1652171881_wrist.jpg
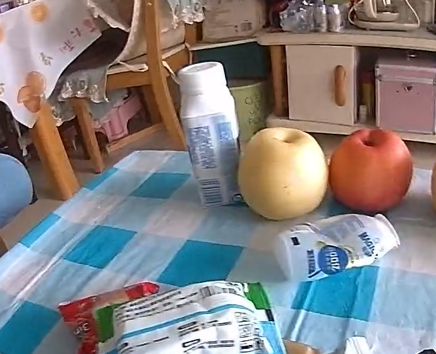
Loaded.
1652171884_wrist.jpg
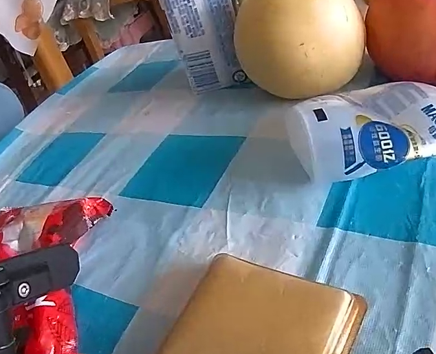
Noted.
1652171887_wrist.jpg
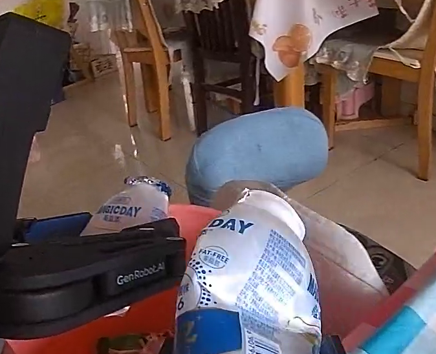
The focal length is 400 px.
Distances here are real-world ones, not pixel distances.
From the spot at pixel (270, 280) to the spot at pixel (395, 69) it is 128.8 cm.
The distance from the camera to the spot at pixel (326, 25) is 119.5 cm.
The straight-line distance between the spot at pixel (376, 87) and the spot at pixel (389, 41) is 59.8 cm.
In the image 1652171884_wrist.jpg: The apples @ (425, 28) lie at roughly 18.6 cm from the camera.
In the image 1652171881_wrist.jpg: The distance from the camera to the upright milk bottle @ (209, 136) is 34.7 cm.
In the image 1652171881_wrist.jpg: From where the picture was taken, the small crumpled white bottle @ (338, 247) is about 26.5 cm away.
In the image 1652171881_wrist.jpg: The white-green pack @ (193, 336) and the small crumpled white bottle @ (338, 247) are 12.6 cm apart.
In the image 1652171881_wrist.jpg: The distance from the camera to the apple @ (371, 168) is 30.6 cm.
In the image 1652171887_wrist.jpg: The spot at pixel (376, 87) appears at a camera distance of 178.9 cm.
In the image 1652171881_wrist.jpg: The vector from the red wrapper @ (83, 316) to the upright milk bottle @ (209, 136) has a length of 18.4 cm.
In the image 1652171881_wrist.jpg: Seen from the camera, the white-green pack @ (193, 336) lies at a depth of 19.4 cm.
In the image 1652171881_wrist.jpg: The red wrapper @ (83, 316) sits 24.6 cm from the camera.
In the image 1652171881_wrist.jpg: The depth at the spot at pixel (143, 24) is 126.3 cm.
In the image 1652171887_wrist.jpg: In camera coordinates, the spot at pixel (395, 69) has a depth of 119.8 cm.
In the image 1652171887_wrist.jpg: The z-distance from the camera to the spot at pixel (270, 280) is 11.2 cm.
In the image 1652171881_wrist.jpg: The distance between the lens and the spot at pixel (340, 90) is 129.1 cm.
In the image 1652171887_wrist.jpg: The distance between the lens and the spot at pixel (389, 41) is 122.1 cm.
